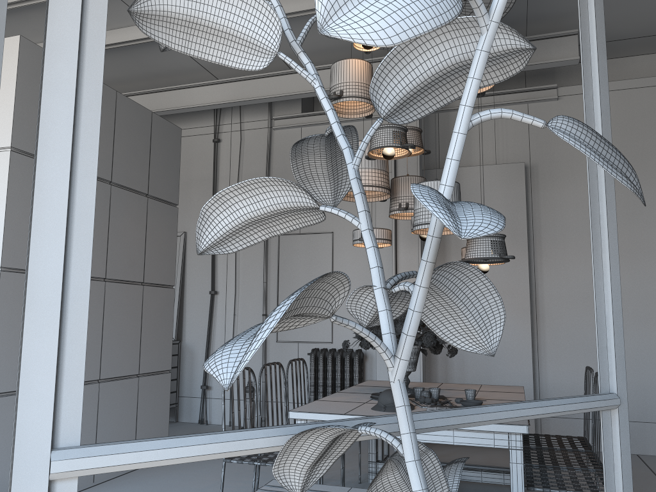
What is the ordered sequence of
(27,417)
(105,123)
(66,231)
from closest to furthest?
(27,417) → (66,231) → (105,123)

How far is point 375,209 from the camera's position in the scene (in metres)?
6.59

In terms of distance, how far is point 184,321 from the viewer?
7.38m

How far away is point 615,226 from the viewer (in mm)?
901

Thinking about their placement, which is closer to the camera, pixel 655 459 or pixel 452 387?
pixel 452 387

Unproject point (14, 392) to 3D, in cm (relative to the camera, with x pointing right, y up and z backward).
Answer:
(-212, -99, -383)

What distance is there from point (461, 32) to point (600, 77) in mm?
634

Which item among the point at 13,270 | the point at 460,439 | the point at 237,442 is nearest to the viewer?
the point at 237,442

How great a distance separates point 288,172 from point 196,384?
9.59 ft

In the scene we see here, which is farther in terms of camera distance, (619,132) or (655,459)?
(619,132)

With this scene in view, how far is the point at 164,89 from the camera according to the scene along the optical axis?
23.4 ft

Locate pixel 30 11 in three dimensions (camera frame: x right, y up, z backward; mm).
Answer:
(-2974, 2340, -5678)

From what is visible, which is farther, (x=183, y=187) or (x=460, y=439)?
(x=183, y=187)

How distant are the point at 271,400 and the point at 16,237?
6.83ft

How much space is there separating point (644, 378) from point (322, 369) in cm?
330

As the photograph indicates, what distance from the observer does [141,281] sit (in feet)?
16.9

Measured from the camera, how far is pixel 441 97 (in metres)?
0.46

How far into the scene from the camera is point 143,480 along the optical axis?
4.58 metres

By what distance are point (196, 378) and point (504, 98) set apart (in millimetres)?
5035

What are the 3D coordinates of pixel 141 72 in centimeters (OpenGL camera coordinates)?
(-231, 215, -704)

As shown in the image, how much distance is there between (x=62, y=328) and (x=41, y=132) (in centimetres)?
17

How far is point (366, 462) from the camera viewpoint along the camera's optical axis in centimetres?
522

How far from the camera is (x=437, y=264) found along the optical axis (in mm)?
6286
